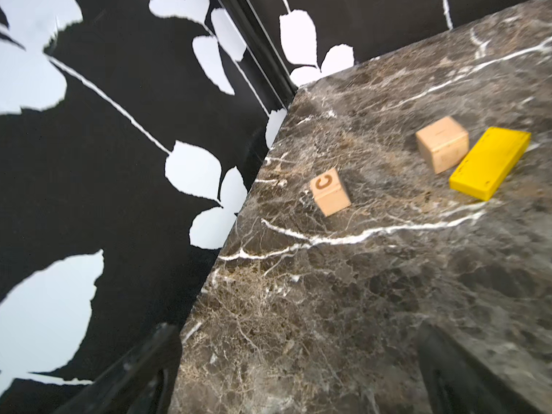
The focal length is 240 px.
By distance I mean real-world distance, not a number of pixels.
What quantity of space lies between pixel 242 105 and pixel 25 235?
321 millimetres

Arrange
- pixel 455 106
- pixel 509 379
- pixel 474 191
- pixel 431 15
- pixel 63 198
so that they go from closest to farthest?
1. pixel 509 379
2. pixel 474 191
3. pixel 455 106
4. pixel 63 198
5. pixel 431 15

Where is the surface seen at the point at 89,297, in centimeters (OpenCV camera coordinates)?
(-18.9, 8.6, 27.3)

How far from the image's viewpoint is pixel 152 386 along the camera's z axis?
0.087 m

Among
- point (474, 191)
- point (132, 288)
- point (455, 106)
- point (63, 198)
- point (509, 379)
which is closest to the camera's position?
point (509, 379)

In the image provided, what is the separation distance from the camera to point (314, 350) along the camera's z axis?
19.1 cm

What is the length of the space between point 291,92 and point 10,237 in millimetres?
448

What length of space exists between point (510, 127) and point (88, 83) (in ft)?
1.358

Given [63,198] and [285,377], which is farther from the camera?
[63,198]

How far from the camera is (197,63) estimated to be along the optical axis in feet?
1.214

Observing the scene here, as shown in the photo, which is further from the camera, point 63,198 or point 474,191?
point 63,198

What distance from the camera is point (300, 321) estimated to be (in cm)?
21.1

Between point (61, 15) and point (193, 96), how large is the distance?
0.145 meters

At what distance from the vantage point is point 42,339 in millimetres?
247

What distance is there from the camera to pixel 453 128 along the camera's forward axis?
0.190 m

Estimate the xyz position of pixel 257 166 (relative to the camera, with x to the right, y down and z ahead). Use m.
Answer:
(-0.033, -0.071, 0.457)

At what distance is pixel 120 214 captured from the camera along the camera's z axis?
0.965 ft

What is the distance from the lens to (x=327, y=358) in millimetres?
183

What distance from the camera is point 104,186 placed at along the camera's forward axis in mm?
284

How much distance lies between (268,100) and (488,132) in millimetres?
384

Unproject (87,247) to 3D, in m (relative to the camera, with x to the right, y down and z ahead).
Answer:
(-0.192, 0.038, 0.272)
